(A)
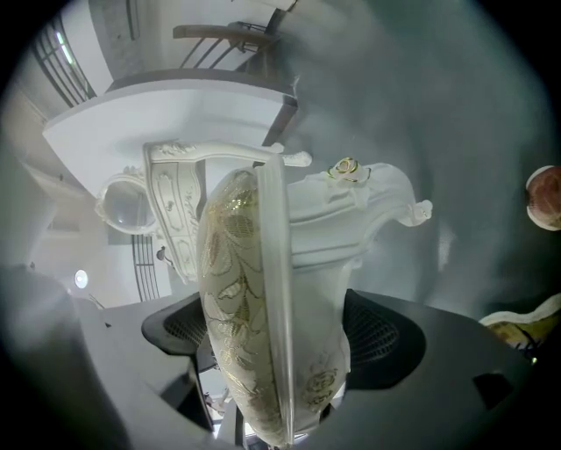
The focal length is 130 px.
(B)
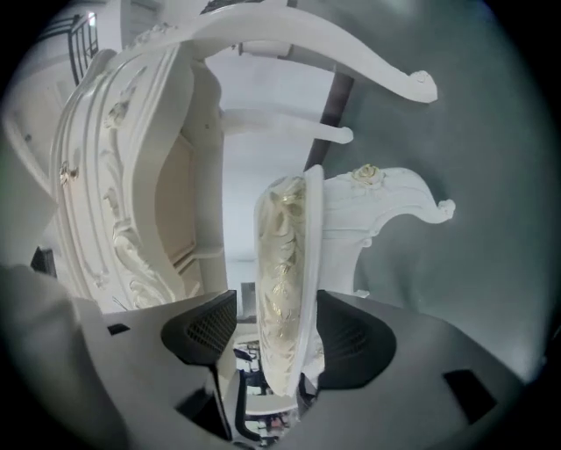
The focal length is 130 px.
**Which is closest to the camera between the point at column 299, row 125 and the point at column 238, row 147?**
It's the point at column 299, row 125.

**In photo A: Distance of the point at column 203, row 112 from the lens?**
Close to 645 mm.

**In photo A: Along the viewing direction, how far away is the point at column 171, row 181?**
I'd say 481 mm.

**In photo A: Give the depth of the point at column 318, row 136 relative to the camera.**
I'd estimate 582 mm.

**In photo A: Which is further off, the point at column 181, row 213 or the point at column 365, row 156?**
Probably the point at column 181, row 213.

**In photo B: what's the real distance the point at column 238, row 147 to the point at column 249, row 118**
My estimate is 339 mm.

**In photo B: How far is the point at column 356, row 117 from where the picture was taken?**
Maybe 452 mm.

